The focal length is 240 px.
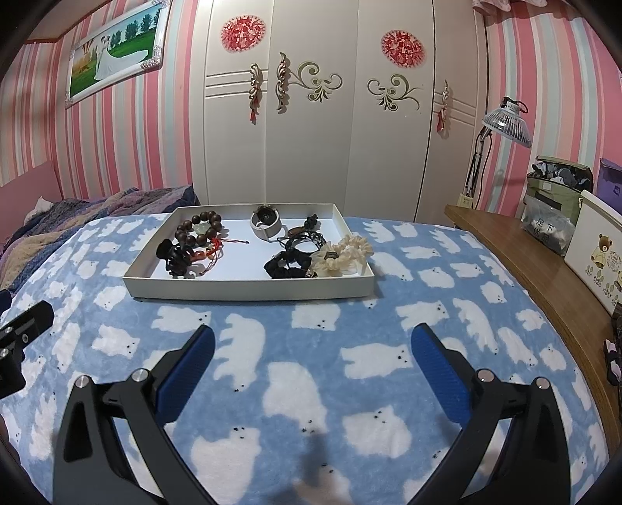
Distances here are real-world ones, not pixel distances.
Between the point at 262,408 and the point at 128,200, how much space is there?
58.77 inches

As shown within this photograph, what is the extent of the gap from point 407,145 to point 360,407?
1165 mm

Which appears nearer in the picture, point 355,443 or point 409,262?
point 355,443

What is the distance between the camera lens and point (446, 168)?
1.075 metres

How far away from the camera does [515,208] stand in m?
0.873

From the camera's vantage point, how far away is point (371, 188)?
3.767 feet

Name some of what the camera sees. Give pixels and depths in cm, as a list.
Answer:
- blue polar-bear blanket (350,322): 26.5 cm

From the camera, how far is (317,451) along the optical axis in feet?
0.460

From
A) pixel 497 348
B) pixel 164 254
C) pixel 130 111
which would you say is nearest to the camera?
pixel 497 348

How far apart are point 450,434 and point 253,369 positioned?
198 mm

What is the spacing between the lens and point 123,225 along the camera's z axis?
419mm

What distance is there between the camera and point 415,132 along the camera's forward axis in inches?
38.85

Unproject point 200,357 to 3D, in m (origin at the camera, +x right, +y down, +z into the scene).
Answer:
(-0.048, 0.044, 0.088)

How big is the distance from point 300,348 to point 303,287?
7.3 cm

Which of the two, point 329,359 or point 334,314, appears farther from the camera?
point 334,314

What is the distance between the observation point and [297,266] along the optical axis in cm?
34.8

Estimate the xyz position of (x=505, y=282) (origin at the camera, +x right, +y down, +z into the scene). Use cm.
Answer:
(35.3, 5.0, 33.0)

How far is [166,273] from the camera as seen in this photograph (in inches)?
12.08
